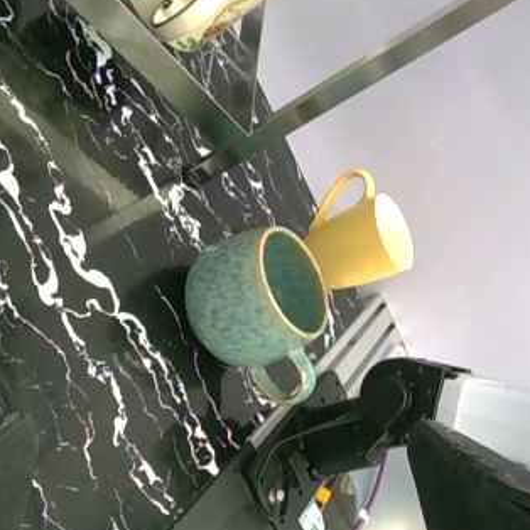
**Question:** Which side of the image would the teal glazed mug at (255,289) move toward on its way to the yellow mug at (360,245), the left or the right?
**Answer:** Right.

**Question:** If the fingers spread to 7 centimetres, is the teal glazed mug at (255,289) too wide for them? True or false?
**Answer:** True.

